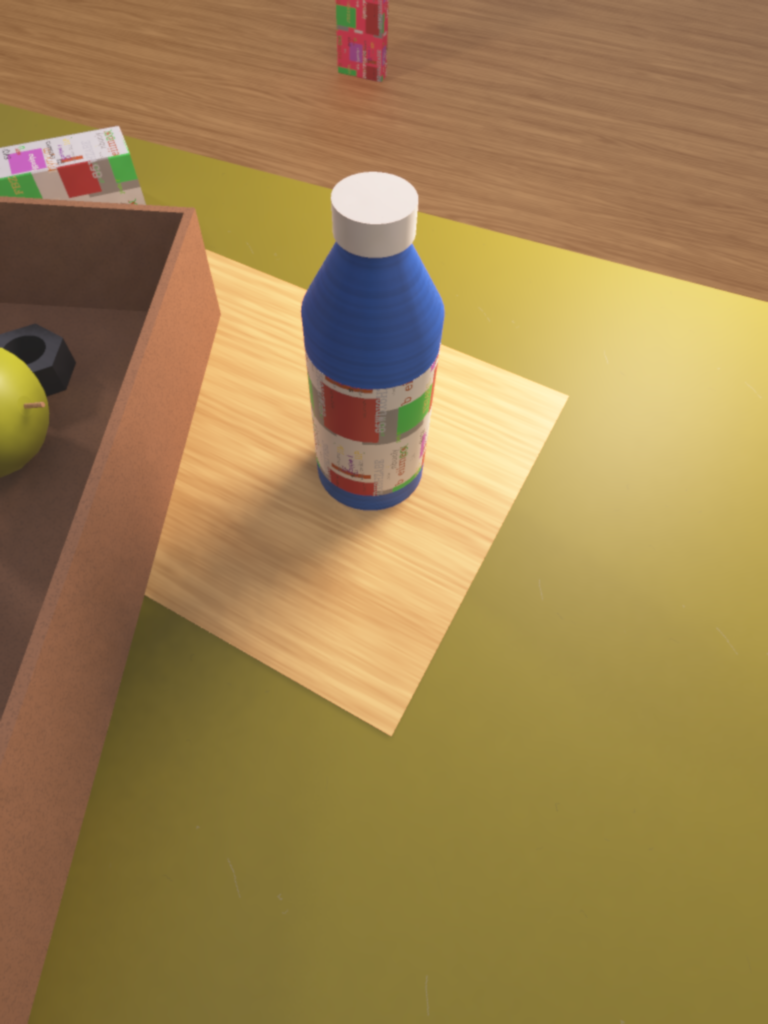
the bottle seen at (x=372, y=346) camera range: 0.241 metres
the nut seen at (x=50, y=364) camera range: 0.355 metres
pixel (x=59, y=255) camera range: 0.375 metres
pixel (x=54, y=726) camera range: 0.230 metres
